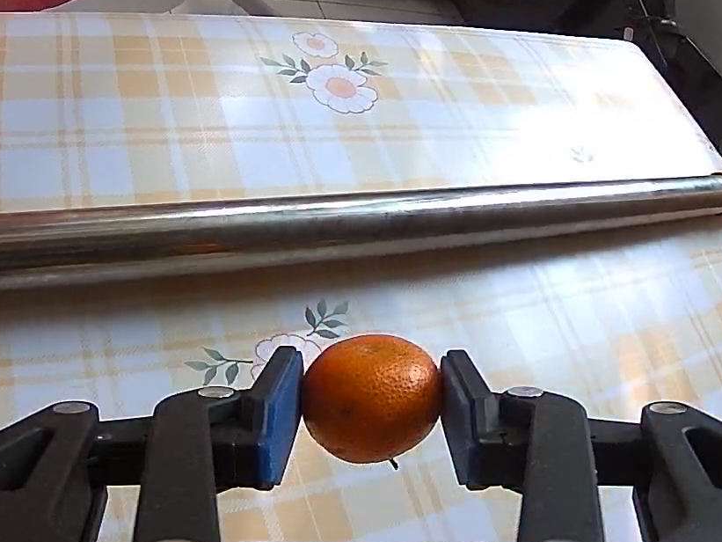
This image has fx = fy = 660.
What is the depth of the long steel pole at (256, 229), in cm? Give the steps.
Actual size ≈ 2.6 cm
Endpoints: (255, 199), (259, 267)
Size in pixels = sqrt((259 - 255)^2 + (267 - 199)^2) = 68 px
Distance = focal length * actual size / size in pixels = 660 * 2.6 / 68 = 25.2 cm
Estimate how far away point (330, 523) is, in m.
0.210
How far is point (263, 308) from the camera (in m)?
0.251
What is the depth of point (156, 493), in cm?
7.2
